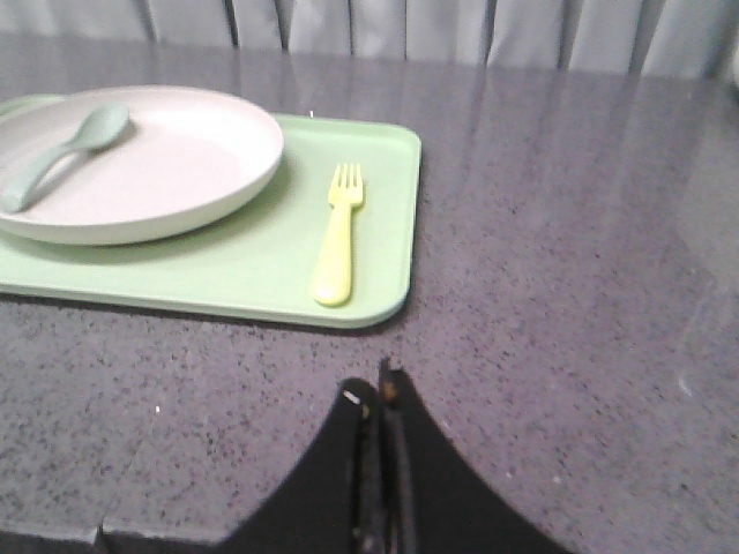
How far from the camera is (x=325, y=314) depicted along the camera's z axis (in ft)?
0.984

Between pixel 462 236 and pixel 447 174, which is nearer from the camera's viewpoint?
pixel 462 236

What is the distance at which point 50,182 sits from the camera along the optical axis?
1.404 ft

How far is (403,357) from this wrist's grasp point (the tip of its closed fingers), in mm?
181

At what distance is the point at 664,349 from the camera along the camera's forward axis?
0.307m

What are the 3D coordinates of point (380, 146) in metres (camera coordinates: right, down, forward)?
(0.013, -0.105, 0.506)

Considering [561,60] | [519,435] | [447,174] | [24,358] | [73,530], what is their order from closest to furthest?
[73,530] → [519,435] → [24,358] → [447,174] → [561,60]

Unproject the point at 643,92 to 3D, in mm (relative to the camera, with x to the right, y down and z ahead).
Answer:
(311, -191, 641)

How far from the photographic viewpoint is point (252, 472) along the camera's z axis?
0.239m

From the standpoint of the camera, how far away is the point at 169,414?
0.261m

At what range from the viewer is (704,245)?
1.284 feet

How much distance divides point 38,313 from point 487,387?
245mm

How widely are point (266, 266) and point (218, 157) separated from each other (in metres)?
0.163

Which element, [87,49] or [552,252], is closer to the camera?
[552,252]

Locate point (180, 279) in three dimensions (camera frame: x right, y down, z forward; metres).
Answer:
(-0.110, 0.010, 0.340)

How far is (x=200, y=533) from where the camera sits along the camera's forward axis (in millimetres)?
217

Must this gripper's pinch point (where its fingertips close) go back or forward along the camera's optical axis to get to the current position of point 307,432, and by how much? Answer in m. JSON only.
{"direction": "forward", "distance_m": 0.139}

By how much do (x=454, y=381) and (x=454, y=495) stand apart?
0.216m

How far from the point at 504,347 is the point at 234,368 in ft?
0.462

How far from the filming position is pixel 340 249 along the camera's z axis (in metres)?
0.363

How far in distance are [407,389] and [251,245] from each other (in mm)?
282

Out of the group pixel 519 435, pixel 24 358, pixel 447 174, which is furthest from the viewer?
pixel 447 174

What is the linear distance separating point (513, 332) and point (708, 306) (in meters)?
0.123

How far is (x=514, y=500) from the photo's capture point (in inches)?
9.12

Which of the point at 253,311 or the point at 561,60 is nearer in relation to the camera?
the point at 253,311

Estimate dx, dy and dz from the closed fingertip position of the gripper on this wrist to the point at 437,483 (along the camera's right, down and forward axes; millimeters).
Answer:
(6, -3, -42)

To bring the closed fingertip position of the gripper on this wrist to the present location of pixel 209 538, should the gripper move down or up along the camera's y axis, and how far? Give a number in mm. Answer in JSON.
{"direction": "down", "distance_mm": 72}
